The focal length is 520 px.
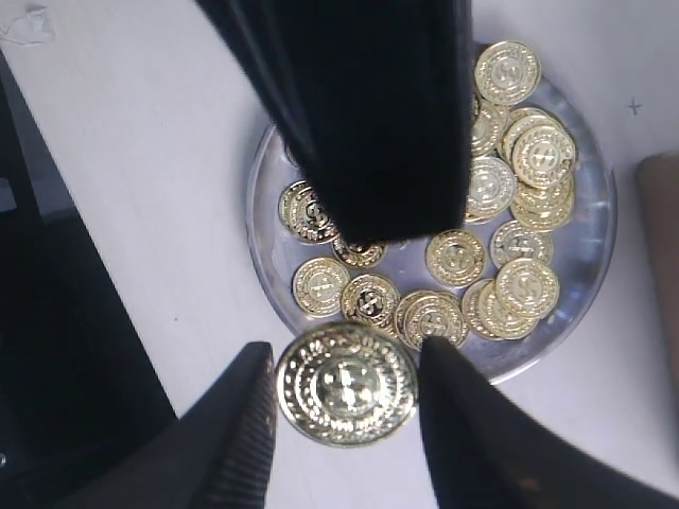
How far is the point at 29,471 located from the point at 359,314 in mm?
209

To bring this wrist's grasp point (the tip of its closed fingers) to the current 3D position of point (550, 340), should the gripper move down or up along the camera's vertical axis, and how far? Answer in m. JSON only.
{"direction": "down", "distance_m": 0.025}

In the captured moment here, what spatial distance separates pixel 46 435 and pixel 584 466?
0.325 metres

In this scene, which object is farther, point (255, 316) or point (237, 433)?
point (255, 316)

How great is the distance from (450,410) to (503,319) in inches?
8.49

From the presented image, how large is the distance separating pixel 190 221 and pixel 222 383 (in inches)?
8.92

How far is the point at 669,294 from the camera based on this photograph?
0.275 m

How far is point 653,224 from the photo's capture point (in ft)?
0.920

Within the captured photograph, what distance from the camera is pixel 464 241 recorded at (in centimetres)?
30.1

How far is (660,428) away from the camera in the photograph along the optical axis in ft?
0.964

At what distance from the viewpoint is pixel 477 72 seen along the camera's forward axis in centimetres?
29.0

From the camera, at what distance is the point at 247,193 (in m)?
0.304

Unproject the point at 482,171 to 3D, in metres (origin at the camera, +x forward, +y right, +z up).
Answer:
(0.295, 0.081, 0.035)

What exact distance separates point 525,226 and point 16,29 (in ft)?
1.060

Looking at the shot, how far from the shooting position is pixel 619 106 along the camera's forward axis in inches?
11.64

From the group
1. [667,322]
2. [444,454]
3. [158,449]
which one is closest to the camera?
[158,449]

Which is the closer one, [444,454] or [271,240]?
[444,454]

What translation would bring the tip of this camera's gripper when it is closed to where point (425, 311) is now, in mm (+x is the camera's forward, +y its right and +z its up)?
(176, 49, -10)

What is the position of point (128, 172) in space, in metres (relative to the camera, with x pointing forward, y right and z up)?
(0.313, -0.124, 0.037)

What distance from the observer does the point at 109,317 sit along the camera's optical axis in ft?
1.025

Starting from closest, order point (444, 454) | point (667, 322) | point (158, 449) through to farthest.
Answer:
point (158, 449), point (444, 454), point (667, 322)

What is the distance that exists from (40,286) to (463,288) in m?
0.249

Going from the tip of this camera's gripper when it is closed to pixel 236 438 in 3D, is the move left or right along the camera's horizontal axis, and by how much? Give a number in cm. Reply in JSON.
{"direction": "left", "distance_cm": 1.8}

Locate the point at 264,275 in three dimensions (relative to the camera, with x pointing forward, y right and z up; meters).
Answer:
(0.298, -0.042, -0.024)

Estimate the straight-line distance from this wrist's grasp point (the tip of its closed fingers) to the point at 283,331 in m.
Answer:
0.192

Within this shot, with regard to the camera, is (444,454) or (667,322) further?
(667,322)

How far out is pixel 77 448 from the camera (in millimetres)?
310
